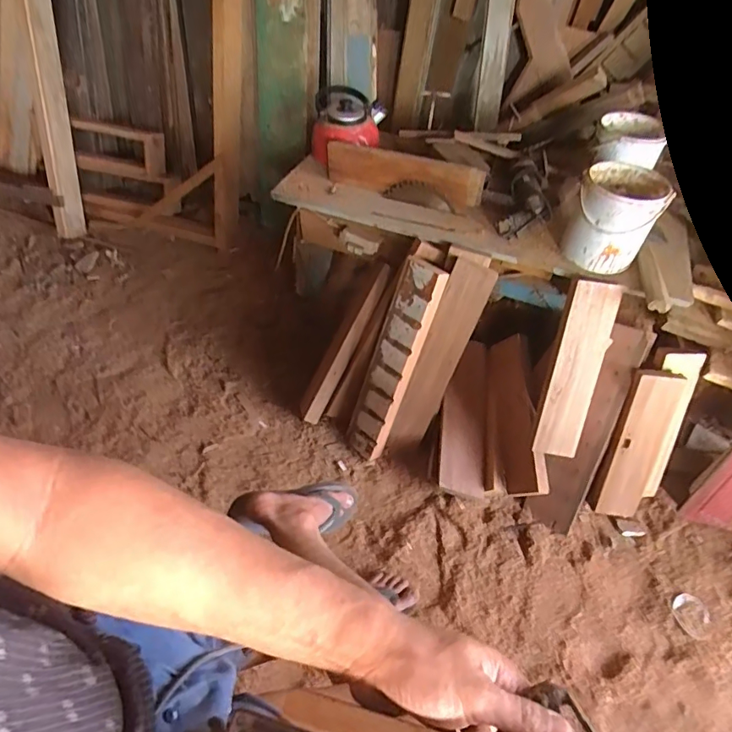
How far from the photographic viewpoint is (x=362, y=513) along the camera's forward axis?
4.288 feet

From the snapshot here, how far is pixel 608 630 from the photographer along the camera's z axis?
1.180 m

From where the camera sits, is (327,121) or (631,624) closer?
(631,624)

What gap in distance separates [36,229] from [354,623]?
232.8 centimetres

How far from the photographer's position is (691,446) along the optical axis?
1.422m

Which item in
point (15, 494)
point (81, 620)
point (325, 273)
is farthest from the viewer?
point (325, 273)

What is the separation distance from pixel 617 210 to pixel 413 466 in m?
0.826

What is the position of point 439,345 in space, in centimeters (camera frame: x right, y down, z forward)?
(19.3, -5.4, 125.5)

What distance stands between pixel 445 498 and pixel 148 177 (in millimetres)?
1526

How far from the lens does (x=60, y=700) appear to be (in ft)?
1.001

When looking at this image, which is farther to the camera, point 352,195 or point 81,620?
point 352,195

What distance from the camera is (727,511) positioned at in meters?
1.295

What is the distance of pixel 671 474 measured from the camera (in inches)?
55.34

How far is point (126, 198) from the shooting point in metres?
1.882

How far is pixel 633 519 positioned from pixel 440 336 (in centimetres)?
75.5

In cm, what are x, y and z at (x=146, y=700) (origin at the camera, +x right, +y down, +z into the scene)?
(-17.0, 25.8, 37.1)

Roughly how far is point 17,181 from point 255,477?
1.698 meters

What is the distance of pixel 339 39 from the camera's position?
63.22 inches

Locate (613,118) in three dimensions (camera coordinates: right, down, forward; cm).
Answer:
(66.6, -66.6, 129.3)

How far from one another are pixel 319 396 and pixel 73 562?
1.097 metres

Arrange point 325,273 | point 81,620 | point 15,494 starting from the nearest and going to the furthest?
point 15,494 < point 81,620 < point 325,273

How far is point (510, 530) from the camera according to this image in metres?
1.281
